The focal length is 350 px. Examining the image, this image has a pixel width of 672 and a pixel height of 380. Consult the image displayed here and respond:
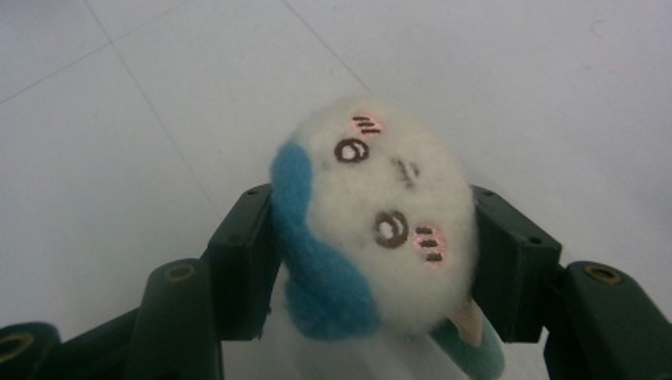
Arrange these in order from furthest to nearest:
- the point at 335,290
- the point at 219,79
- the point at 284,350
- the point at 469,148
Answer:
the point at 219,79 > the point at 469,148 > the point at 284,350 > the point at 335,290

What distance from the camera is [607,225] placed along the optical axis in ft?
0.45

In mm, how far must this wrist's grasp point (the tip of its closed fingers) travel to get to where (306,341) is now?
58

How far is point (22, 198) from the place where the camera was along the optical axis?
0.16 metres

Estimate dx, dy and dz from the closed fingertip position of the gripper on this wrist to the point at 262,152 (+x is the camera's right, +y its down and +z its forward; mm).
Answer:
(-43, -24, 47)

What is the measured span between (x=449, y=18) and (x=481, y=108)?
0.185 ft

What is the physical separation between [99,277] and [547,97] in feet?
0.71

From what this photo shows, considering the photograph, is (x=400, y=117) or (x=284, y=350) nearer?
(x=400, y=117)

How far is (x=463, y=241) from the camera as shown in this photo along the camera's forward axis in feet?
0.23

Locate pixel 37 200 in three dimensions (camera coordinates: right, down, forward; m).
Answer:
(-0.138, 0.005, 0.158)

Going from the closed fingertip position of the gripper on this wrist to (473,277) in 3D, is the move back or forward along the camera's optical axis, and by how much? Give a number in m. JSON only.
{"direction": "back", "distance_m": 0.038}

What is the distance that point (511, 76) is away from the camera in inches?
6.52

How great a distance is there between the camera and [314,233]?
2.63 inches

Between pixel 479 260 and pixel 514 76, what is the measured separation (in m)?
0.13

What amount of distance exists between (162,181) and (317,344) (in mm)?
100

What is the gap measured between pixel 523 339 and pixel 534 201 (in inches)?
3.58

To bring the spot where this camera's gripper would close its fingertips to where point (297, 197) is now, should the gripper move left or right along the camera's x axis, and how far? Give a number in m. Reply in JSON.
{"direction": "left", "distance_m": 0.017}

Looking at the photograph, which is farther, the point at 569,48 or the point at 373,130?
the point at 569,48

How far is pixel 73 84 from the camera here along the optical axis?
18.0 centimetres

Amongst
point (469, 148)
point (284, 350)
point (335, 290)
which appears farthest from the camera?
point (469, 148)

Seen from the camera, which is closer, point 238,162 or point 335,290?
point 335,290

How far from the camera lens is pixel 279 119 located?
0.17 metres

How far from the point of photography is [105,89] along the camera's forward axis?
178mm

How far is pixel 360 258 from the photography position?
0.210 feet

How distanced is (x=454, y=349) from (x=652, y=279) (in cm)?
10.5

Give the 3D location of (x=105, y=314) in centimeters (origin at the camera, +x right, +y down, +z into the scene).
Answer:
(-9.3, 5.1, 13.9)

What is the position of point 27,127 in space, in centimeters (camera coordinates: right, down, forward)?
(-15.5, -3.1, 17.3)
